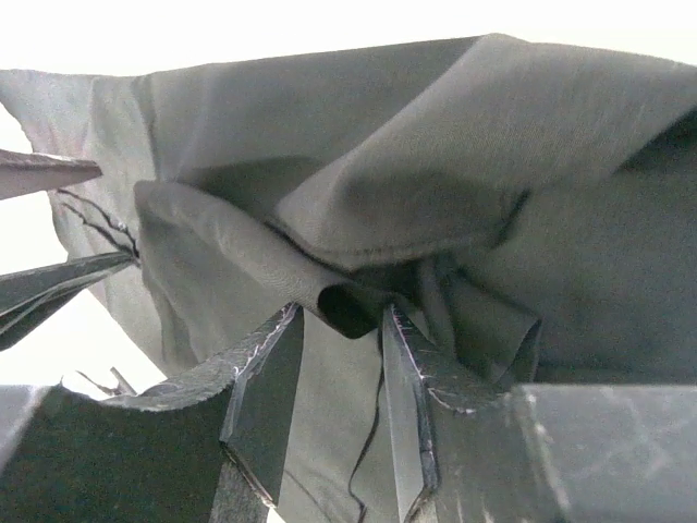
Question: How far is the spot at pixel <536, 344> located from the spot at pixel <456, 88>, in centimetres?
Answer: 7.6 centimetres.

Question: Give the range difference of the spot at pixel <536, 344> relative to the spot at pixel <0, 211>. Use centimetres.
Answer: -52.7 centimetres.

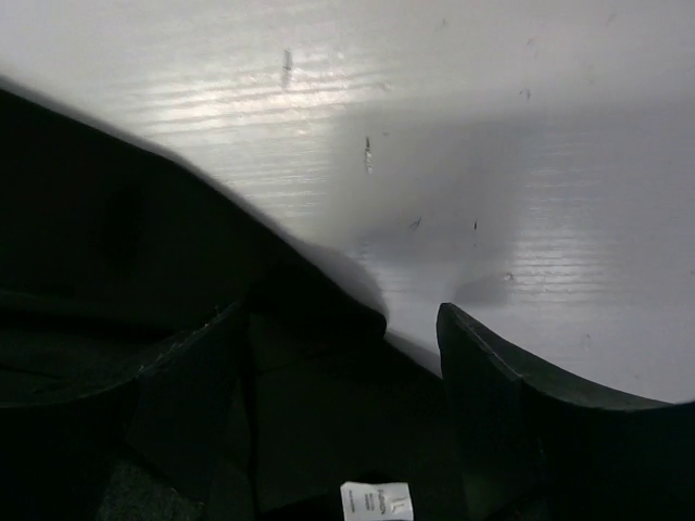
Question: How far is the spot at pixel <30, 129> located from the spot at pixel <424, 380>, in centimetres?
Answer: 17.0 centimetres.

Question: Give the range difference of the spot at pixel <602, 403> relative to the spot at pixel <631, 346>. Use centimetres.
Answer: -8.3 centimetres.

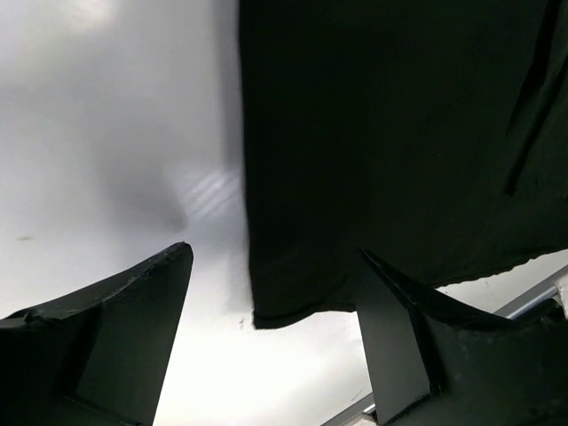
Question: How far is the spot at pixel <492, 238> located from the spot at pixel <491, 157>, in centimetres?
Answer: 6.9 centimetres.

